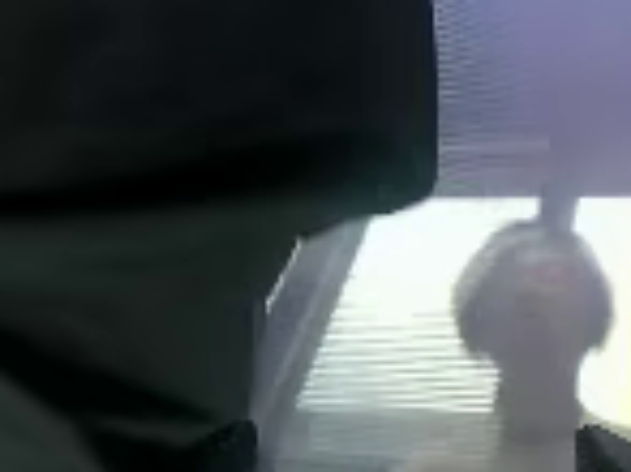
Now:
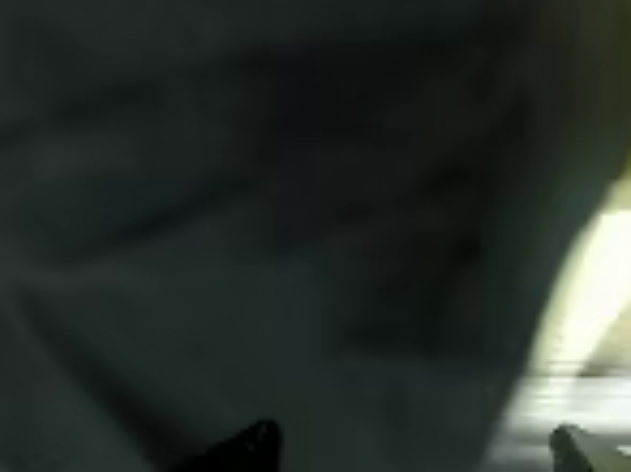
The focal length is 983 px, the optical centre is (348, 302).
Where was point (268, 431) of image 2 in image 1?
on the gripper
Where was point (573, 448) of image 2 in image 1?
on the gripper
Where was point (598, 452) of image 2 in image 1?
on the gripper
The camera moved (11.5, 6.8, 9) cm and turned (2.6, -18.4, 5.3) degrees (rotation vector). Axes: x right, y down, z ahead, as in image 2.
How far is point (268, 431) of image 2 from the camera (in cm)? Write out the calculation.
Match in image 1: it moves with the camera, so can't triangulate
Depth by eye ≈ 16.0 cm
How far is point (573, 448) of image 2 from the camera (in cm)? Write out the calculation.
Match in image 1: it moves with the camera, so can't triangulate
Depth by eye ≈ 15.2 cm
